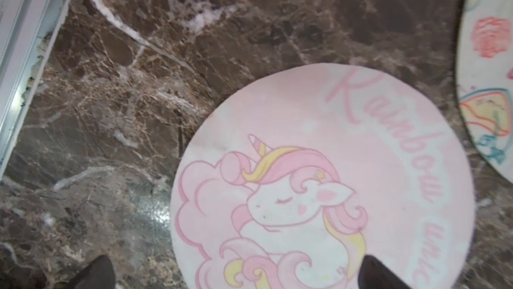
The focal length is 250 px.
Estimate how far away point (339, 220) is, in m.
0.15
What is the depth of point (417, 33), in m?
0.13
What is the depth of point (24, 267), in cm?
16.7
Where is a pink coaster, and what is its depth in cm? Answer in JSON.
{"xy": [324, 171], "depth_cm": 14.6}
